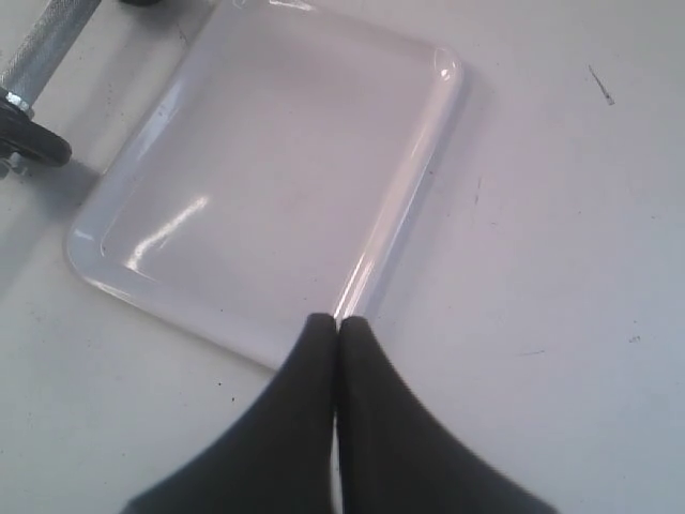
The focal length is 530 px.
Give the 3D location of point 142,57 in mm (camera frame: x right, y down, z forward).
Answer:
(-165, -149, 443)

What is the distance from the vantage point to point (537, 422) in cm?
31.7

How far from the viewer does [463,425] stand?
31.8cm

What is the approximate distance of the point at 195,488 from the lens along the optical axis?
65mm

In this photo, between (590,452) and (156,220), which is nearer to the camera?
(590,452)

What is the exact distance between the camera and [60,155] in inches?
14.03

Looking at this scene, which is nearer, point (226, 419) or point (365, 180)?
point (226, 419)

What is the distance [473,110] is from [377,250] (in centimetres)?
14.1

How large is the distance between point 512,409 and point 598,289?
3.96 inches

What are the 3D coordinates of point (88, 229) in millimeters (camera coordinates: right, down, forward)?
(-180, -5, 378)

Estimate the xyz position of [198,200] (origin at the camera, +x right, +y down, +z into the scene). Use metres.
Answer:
(-0.104, -0.026, 0.385)

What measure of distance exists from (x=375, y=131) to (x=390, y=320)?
14.9cm

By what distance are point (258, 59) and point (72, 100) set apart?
5.99 inches

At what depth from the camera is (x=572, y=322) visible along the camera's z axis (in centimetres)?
34.1

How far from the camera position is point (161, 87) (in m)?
0.43

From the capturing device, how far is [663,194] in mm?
378

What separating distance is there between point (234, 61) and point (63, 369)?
265 millimetres

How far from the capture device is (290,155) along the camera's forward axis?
0.40 meters

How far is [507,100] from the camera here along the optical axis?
0.42 m

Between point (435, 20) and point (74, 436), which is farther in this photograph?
point (435, 20)

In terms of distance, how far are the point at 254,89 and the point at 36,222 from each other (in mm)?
188
